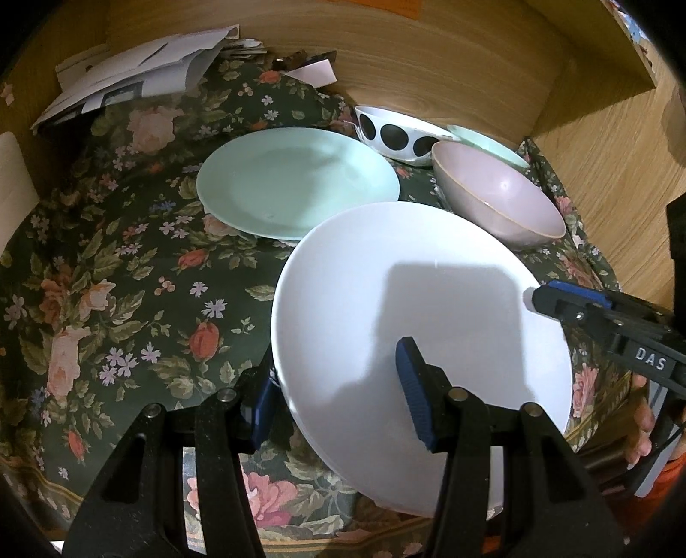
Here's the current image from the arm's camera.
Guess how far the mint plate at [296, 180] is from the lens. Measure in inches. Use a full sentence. The camera is separated from the mint plate at [296, 180] by 9.2 in.
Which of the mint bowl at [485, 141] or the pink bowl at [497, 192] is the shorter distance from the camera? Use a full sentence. Comparing the mint bowl at [485, 141] and the pink bowl at [497, 192], the smaller distance from the camera belongs to the pink bowl.
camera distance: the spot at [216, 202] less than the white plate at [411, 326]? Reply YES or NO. NO.
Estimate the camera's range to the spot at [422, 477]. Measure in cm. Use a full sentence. The spot at [422, 477] lies at roughly 7.9 cm from the camera.
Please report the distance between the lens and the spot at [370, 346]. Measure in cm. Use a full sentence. The distance from the camera to the spot at [370, 346] is 12.7 cm.
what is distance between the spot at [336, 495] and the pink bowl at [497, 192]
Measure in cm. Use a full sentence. The Euclidean distance from the spot at [336, 495] to the pink bowl at [497, 192] measures 32.7 cm.
